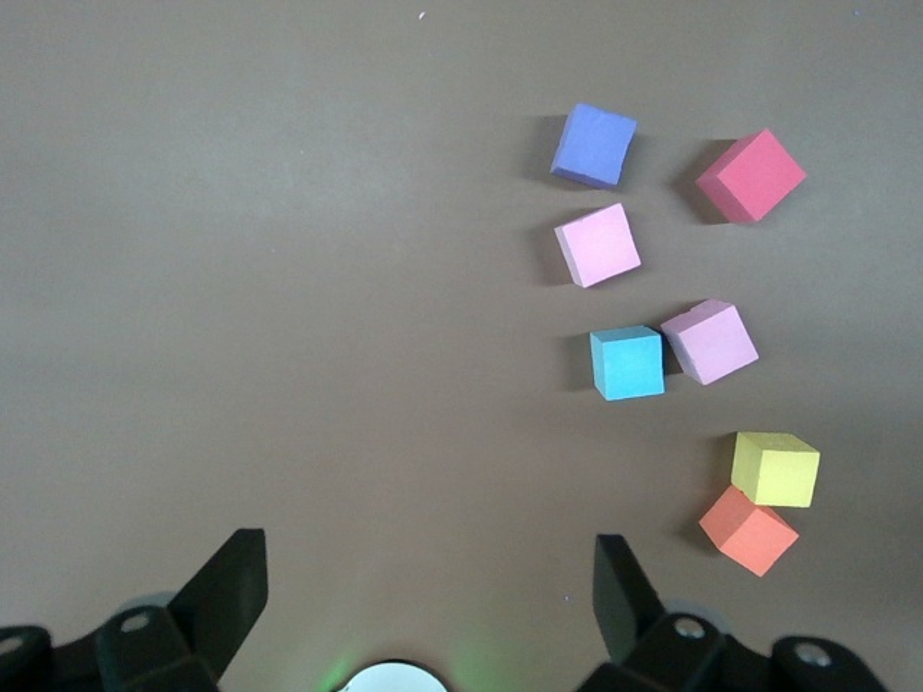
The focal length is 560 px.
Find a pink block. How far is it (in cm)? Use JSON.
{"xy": [597, 244], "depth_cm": 53.5}
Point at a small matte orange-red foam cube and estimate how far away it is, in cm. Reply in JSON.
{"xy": [747, 532], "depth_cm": 59.1}
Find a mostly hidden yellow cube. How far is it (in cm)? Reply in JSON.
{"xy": [773, 472], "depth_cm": 57.7}
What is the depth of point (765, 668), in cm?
9.9
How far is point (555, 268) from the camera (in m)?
0.599
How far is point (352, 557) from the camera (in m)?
0.673
